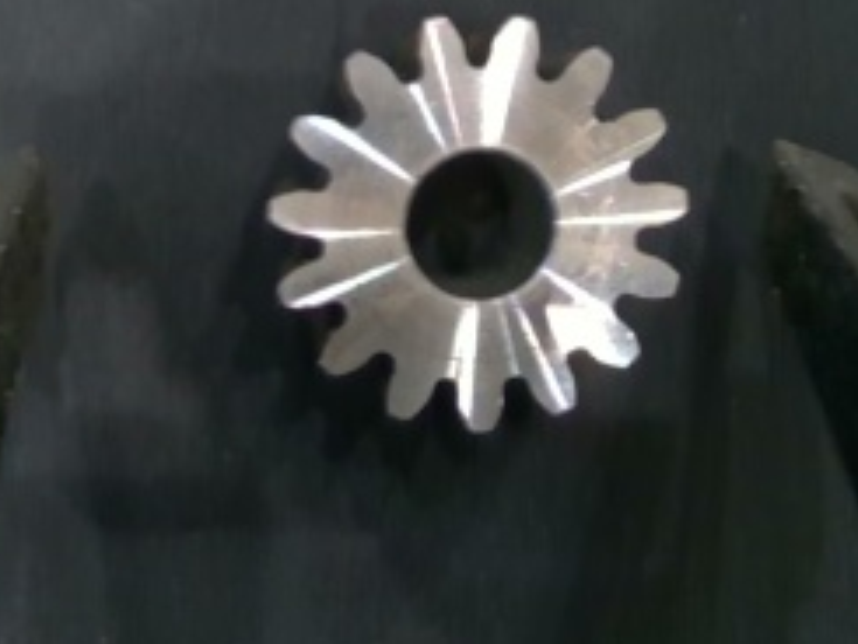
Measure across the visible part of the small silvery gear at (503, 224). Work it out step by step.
Physical size ≈ 3.8 cm
Edges: (278, 224), (656, 224)
Size in the image = 656 − 278 = 378 px
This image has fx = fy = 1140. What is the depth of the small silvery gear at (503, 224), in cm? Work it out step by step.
Distance = focal length × physical size ÷ size in the image = 1140 × 3.8 ÷ 378 = 11.5 cm
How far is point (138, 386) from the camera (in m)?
0.140
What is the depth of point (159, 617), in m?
0.143
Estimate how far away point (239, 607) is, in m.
0.143
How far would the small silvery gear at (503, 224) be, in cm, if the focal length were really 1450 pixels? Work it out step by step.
Distance = focal length × physical size ÷ size in the image = 1450 × 3.8 ÷ 378 = 14.6 cm
